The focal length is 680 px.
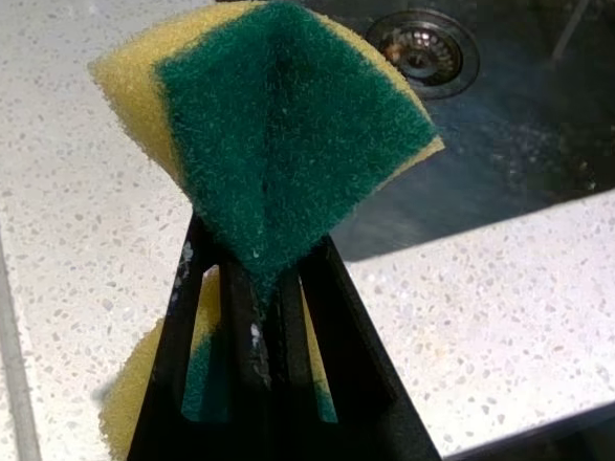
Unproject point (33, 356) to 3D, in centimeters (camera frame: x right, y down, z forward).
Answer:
(-12.4, 5.7, 29.2)

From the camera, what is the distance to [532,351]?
335 mm

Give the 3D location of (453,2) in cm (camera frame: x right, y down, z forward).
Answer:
(15.2, -24.6, 77.3)

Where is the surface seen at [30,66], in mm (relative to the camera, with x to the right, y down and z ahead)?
(-155, -92, 364)

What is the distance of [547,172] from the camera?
68.2 cm

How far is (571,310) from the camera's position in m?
0.349

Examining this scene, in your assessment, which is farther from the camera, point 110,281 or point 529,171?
point 529,171

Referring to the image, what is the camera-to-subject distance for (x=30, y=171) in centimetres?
33.4

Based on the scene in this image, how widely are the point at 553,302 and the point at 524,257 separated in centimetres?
2.5

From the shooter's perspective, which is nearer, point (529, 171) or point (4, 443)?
point (4, 443)

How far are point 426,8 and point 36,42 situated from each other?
49.9 cm

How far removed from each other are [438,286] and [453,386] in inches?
1.90

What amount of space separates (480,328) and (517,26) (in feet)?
1.719

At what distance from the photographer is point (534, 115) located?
0.714 metres

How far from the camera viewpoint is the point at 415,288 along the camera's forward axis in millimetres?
339

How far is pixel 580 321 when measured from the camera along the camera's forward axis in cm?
34.7

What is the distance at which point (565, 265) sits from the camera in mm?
360

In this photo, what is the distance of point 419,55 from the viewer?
0.732m

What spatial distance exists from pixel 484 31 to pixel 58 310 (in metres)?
0.596
